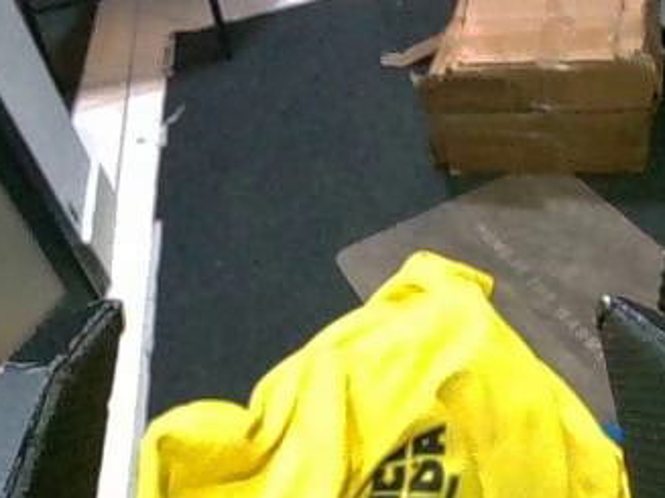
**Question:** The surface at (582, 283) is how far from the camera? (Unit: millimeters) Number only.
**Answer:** 1129

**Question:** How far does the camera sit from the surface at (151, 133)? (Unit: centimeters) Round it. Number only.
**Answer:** 159

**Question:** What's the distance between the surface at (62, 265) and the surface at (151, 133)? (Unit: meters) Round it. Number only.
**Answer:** 0.46

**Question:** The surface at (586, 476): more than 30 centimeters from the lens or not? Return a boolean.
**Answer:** true

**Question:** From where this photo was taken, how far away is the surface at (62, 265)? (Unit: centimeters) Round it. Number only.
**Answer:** 120

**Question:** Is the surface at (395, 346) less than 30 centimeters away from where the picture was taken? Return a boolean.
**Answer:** false

